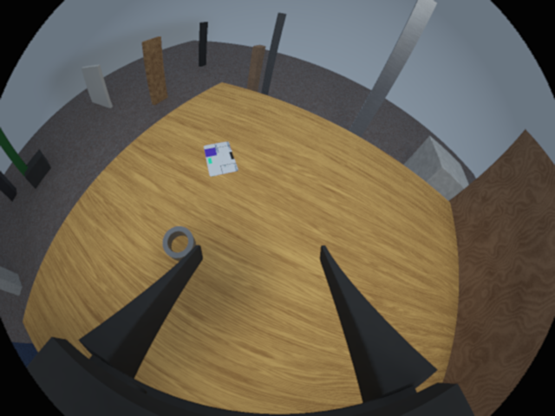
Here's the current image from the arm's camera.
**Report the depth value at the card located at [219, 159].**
0.34 metres

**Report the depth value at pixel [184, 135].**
0.36 metres

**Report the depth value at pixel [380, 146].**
1.90 metres

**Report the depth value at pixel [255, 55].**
1.24 metres

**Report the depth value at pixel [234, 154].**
0.35 metres

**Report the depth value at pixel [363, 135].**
1.93 metres

